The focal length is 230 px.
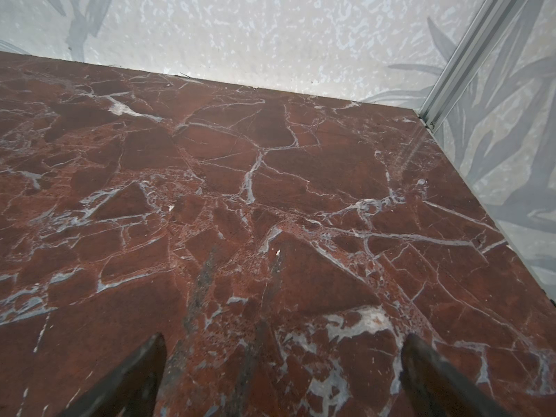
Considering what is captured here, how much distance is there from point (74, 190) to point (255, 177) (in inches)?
6.31

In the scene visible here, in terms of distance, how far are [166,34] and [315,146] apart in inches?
11.00

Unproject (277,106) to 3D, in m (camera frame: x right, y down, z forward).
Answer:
(-0.001, -0.140, 0.345)

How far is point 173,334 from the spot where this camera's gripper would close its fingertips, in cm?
9.1

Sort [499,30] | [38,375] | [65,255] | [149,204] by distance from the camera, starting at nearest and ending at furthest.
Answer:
[38,375] < [65,255] < [149,204] < [499,30]

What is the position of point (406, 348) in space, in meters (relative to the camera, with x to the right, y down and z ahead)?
(0.052, 0.053, 0.093)

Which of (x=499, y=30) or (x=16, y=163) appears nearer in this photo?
(x=16, y=163)

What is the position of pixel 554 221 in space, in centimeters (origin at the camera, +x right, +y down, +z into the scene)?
(31.9, 1.4, 26.6)

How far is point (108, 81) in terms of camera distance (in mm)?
322

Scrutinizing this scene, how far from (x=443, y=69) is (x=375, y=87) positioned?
4.41 inches

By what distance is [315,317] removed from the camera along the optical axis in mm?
170

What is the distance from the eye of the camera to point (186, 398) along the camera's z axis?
5.20 inches

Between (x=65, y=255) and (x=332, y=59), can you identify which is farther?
(x=332, y=59)

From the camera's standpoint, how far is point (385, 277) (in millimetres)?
197

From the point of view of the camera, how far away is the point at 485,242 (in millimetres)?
239

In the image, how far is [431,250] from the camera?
0.22 m

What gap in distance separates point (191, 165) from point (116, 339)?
0.509 feet

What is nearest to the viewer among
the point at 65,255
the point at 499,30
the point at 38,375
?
the point at 38,375

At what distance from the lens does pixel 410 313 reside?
0.18 meters

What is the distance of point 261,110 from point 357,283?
25.0cm

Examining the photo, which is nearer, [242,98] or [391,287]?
[391,287]

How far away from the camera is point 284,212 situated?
22.5 centimetres

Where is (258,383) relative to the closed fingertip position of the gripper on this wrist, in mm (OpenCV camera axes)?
(-12, 48, 47)

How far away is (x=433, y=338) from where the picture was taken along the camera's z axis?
171 mm

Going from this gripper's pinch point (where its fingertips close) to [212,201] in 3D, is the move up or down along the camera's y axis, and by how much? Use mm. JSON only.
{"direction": "up", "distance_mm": 57}

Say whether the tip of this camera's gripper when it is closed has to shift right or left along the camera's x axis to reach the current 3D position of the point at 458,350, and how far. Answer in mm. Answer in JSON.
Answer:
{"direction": "right", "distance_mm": 132}

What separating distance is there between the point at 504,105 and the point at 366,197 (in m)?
0.27
